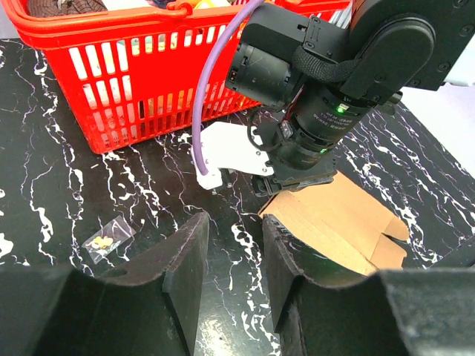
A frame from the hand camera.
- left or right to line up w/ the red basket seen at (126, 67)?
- left
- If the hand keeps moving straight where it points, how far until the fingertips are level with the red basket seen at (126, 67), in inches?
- roughly 9.1 in
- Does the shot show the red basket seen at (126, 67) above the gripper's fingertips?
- yes
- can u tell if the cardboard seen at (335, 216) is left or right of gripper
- right
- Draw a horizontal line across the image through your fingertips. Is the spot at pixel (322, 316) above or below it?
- below
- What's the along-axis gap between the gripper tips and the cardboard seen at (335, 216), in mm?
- roughly 197 mm
